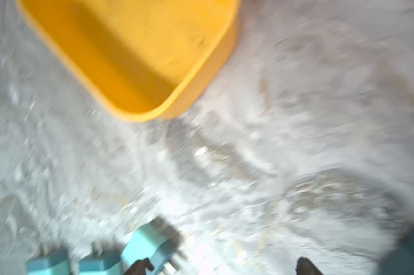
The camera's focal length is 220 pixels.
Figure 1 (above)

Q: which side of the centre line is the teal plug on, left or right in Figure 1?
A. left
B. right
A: A.
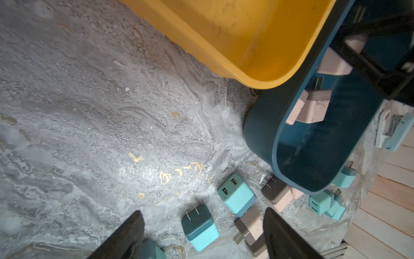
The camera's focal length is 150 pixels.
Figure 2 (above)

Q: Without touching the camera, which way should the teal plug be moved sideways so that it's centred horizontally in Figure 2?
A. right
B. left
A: B.
